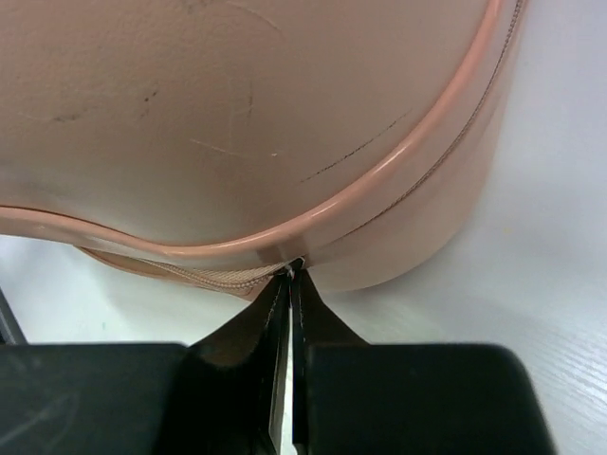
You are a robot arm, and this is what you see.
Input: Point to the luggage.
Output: (237, 114)
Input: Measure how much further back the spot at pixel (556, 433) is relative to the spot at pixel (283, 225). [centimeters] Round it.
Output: The difference in camera distance, the spot at pixel (556, 433) minus the spot at pixel (283, 225), is 5 cm.
